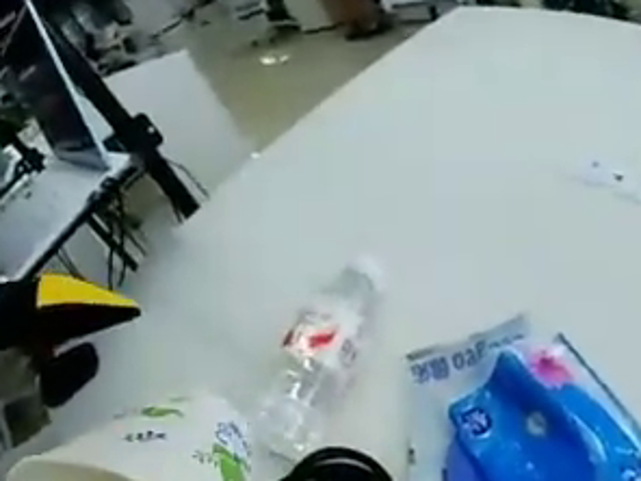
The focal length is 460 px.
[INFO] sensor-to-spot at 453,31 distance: 890 millimeters
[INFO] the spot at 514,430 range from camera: 262 millimeters
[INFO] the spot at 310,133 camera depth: 728 millimeters
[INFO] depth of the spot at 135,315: 195 millimeters
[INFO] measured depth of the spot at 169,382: 434 millimeters
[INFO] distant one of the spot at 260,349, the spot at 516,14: The spot at 516,14
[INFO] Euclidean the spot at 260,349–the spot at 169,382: 106 millimeters
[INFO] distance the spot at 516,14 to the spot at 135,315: 1040 millimeters
